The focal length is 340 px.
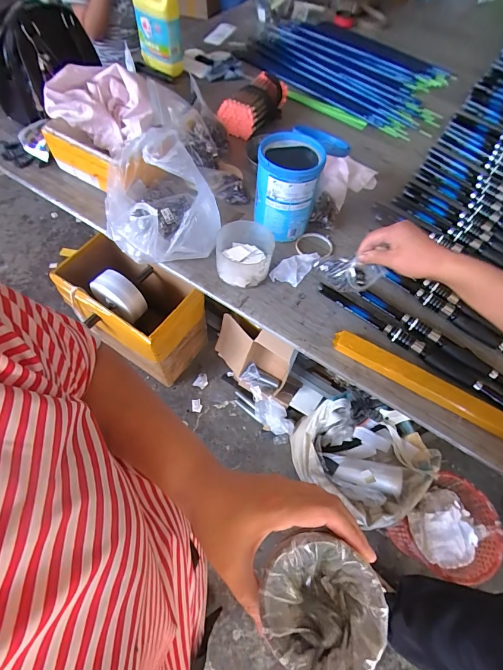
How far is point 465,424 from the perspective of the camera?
59.1cm

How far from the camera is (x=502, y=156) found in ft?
3.15

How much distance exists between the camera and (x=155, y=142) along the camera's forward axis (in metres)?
0.65

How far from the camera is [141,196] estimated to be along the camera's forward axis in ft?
2.47

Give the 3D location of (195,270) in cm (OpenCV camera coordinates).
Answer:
(-11.4, -13.3, 70.5)

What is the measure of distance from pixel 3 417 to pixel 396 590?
1284 mm

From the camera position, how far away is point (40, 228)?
5.630 ft

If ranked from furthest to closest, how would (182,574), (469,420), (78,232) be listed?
(78,232), (469,420), (182,574)

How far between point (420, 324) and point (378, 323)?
0.255 ft

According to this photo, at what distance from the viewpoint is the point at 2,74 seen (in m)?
0.74

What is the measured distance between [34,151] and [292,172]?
647 millimetres

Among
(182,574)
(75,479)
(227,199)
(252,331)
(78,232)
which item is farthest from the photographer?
(78,232)

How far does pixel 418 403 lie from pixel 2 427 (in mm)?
600

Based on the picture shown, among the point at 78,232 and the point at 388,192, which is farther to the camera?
the point at 78,232

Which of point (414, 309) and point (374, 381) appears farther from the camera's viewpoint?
point (414, 309)

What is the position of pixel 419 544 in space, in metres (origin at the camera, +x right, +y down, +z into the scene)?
(0.510, 0.636, 1.039)

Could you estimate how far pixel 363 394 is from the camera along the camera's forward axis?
3.319 ft

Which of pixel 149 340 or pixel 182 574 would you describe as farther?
pixel 149 340

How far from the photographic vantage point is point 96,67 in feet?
2.61

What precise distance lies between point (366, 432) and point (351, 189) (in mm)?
659

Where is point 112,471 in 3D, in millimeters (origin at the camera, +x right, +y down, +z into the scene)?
(-93, 91, 229)

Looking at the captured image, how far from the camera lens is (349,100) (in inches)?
41.74

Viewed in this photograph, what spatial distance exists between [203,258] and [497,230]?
0.69 meters
